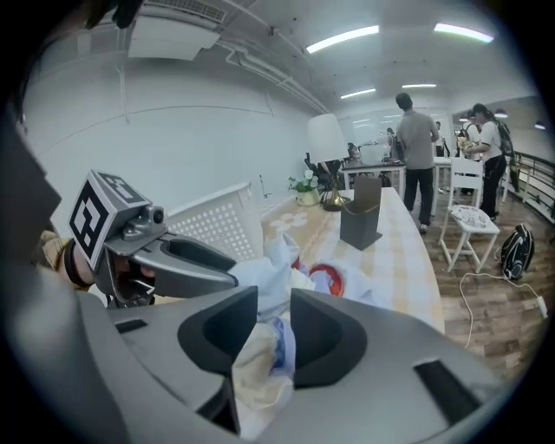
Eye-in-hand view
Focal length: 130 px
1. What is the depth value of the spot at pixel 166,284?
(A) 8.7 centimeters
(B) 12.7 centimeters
(A) 8.7 centimeters
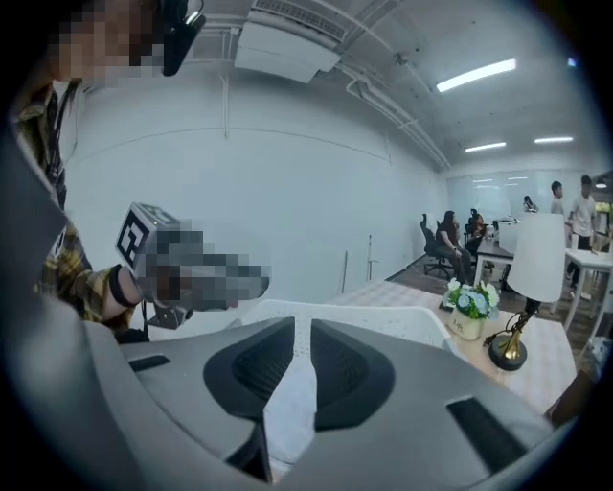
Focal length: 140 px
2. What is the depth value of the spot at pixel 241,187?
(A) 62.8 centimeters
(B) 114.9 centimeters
(B) 114.9 centimeters
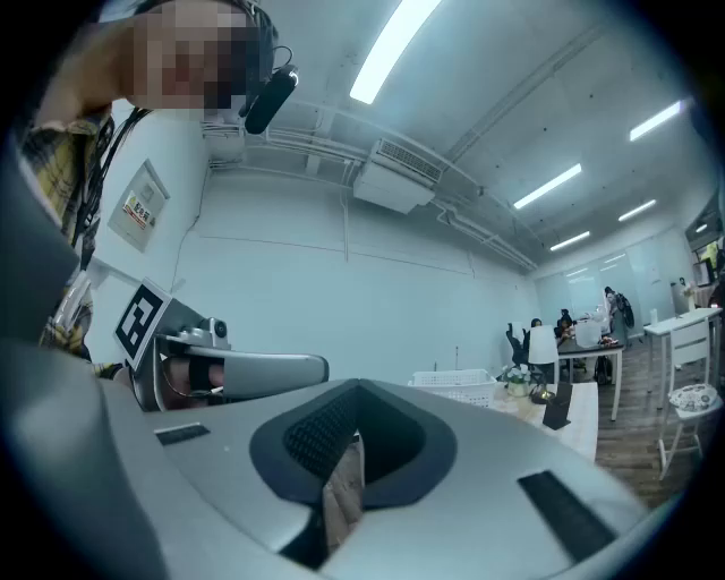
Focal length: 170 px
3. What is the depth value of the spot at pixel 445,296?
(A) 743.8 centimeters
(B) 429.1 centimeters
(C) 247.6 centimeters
(C) 247.6 centimeters
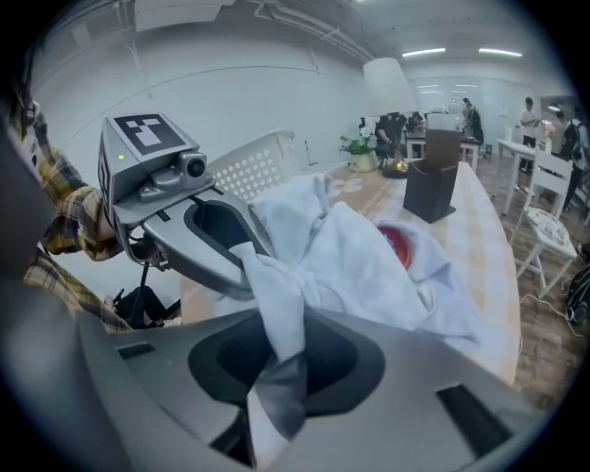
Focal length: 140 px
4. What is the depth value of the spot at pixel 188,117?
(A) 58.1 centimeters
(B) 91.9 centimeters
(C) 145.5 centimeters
(B) 91.9 centimeters
